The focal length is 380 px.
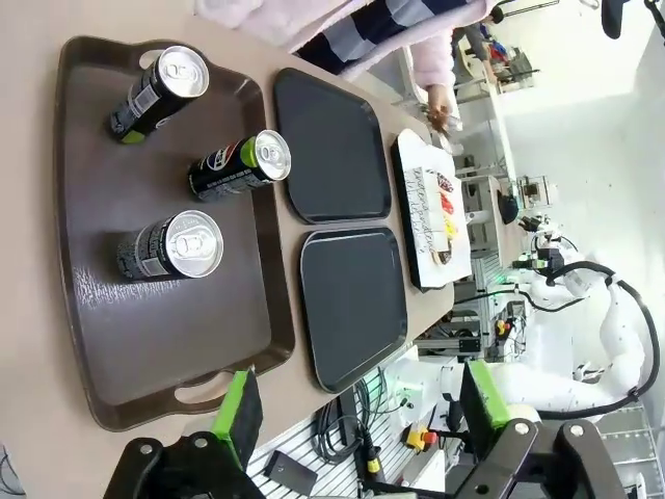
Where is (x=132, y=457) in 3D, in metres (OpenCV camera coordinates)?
(-0.057, 0.058, 0.085)

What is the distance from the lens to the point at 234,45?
483mm

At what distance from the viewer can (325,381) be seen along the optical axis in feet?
1.882

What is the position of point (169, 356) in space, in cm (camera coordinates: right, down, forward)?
(-17.2, 10.7, 36.5)

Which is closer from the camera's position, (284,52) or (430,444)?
(284,52)

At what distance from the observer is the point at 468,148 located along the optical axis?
406.9 cm

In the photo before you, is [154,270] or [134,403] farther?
[134,403]

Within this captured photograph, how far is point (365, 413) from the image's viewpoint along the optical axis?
3.038ft

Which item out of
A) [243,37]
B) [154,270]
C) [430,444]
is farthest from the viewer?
[430,444]

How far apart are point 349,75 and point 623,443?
437.5 cm

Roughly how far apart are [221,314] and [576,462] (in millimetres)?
409

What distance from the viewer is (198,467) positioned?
3.46 inches

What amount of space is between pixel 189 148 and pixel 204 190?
0.066 meters

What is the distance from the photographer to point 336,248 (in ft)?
2.085

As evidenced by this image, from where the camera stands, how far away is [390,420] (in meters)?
1.049

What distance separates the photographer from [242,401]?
4.75 inches

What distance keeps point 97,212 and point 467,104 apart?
4.452 m

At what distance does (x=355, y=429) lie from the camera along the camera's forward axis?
87.1 cm

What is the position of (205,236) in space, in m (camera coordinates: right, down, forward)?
(-0.098, -0.014, 0.281)

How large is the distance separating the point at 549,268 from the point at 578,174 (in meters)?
3.637

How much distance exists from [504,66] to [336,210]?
4832mm

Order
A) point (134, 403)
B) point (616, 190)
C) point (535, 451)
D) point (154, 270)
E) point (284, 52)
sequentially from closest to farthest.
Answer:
point (535, 451) < point (154, 270) < point (134, 403) < point (284, 52) < point (616, 190)

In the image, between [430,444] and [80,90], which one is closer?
[80,90]
